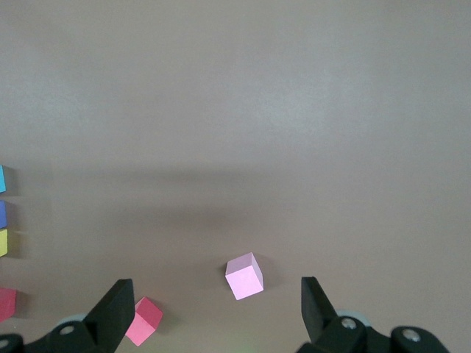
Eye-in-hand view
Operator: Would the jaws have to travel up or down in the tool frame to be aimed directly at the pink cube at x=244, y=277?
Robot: down
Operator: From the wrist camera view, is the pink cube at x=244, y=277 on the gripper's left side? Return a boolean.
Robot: False
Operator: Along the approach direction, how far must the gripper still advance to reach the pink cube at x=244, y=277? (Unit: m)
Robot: 0.389
